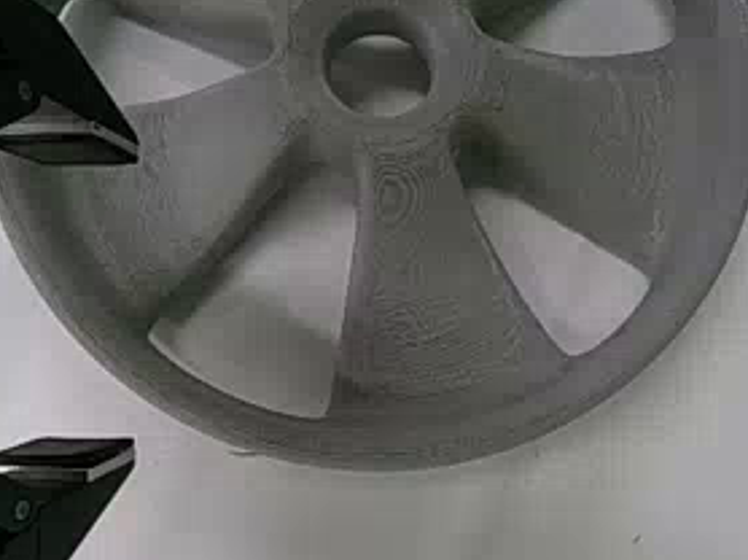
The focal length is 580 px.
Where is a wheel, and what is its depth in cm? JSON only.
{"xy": [628, 130], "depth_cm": 23.4}
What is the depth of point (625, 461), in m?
0.243
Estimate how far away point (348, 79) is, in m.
0.255
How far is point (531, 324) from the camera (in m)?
0.227
